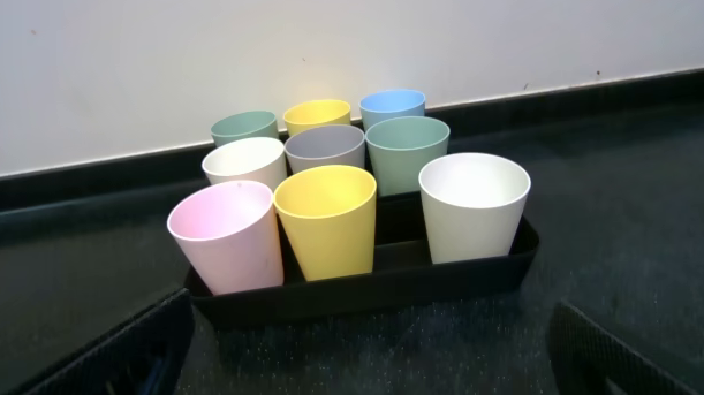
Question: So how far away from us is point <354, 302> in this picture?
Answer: Around 0.286 metres.

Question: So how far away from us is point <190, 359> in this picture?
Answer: Around 0.273 metres.

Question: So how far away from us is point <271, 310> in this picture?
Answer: Around 0.280 metres.

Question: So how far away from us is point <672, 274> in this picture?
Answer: Around 0.286 metres.

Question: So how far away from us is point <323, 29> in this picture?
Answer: Around 0.489 metres.

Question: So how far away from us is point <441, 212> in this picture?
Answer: Around 0.269 metres.

